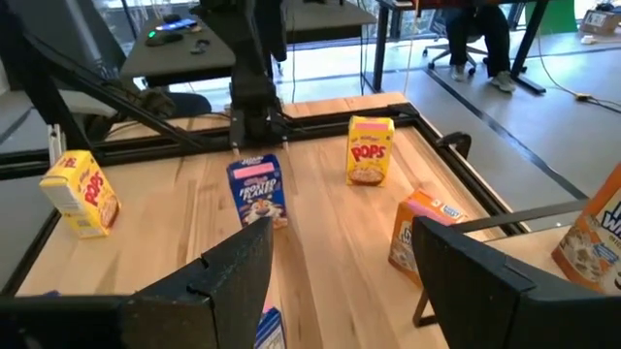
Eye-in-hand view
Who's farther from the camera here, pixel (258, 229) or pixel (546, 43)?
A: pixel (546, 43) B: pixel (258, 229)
A
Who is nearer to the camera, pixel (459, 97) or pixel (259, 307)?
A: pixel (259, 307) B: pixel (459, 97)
A
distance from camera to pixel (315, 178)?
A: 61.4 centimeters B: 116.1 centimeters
A
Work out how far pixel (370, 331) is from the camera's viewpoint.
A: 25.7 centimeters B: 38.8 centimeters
B
